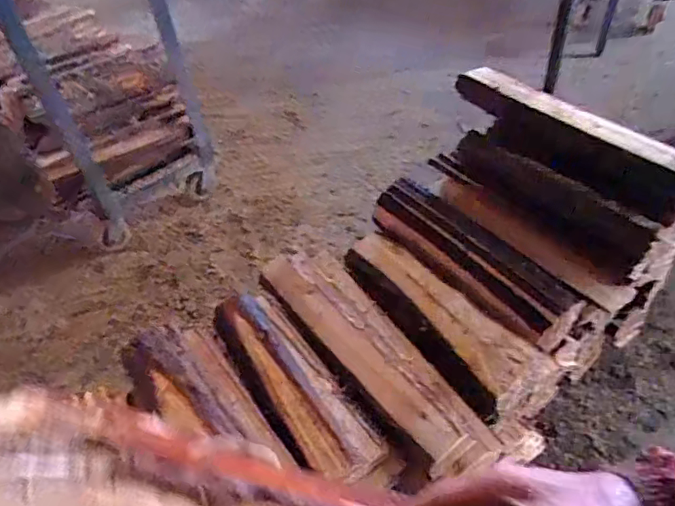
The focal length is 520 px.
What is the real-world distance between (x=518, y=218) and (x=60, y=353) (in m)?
1.35

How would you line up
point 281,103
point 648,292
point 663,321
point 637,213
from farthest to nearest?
point 281,103 > point 663,321 > point 648,292 > point 637,213

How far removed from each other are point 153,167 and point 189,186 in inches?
6.02

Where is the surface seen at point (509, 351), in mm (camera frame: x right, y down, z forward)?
(321, 184, 969)

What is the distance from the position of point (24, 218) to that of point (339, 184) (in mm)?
1138

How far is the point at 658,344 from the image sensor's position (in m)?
1.36

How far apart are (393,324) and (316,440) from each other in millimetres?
295

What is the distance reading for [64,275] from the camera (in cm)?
172.5

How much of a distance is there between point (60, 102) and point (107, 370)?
31.23 inches

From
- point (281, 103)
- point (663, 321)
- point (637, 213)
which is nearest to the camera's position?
point (637, 213)

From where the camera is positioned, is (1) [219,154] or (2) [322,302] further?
(1) [219,154]

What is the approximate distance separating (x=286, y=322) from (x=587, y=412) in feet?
2.66

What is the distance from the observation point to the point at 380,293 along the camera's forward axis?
1121 millimetres

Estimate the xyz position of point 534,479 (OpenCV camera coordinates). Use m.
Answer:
(0.121, 0.139, 0.319)

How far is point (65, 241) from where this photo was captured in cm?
171.9

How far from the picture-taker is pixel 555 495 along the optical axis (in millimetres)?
306

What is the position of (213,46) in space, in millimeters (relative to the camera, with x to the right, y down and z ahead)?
(-475, -792, 1989)

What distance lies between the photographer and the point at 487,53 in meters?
2.23

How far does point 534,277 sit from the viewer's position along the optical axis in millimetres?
1021

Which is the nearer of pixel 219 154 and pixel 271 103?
pixel 219 154

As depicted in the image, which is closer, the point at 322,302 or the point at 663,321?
the point at 322,302

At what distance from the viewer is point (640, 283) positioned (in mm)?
1089

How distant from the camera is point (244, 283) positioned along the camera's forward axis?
1.75 m
